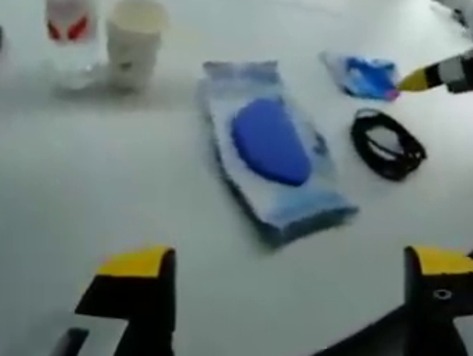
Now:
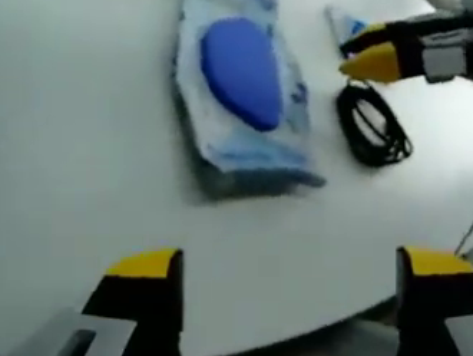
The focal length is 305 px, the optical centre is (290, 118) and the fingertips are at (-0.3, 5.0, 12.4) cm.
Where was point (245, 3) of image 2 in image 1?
[255, 86]
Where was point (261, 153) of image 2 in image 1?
[303, 204]
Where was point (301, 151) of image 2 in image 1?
[333, 190]
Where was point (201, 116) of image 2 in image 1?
[253, 193]
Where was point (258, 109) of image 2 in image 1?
[292, 171]
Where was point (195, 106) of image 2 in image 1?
[246, 187]
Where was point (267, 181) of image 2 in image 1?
[313, 222]
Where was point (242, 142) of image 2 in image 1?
[287, 201]
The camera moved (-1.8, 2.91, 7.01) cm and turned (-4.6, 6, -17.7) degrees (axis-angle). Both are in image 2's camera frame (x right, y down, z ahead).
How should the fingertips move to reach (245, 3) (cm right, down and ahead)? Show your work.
Match in image 1: (255, 86)
Lens distortion: too large to triangulate
Estimated depth ≈ 28.5 cm
Right of the camera ≈ -4.4 cm
Down from the camera ≈ -11.4 cm
From the fingertips = (right, down, depth) − fingertips = (-4.4, -11.4, 28.5) − (-0.3, 5.0, 12.4) = (-4.1, -16.4, 16.1) cm
Between the fingers? no
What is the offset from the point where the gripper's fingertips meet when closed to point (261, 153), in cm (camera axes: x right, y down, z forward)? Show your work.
Match in image 1: (303, 204)
Lens distortion: too large to triangulate
Estimated depth ≈ 21.0 cm
Right of the camera = (x − centre x) × depth ÷ focal length = (261 − 290) × 21.0 ÷ 305 = -2.0 cm
Down from the camera = (y − centre y) × depth ÷ focal length = (153 − 118) × 21.0 ÷ 305 = 2.4 cm
From the fingertips = (right, down, depth) − fingertips = (-2.0, 2.4, 21.0) − (-0.3, 5.0, 12.4) = (-1.7, -2.6, 8.6) cm
Between the fingers? no
